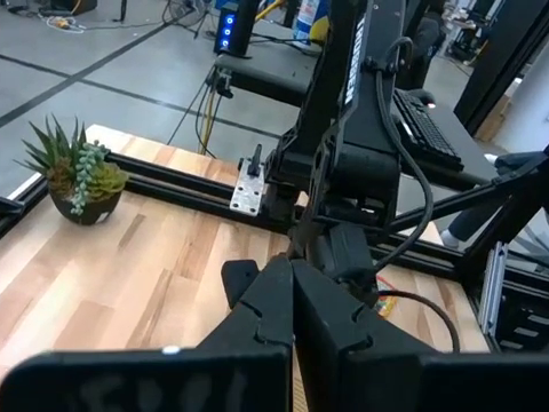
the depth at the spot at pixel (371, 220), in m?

Somewhere near 0.3 metres.

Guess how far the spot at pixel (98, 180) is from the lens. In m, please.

0.5 metres, roughly.

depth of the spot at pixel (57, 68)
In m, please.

2.8 metres from the camera.

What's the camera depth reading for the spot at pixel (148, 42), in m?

3.8 metres, roughly.

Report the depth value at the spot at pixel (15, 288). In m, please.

Roughly 0.4 metres.

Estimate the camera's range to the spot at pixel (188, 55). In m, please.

Somewhere near 3.8 metres.

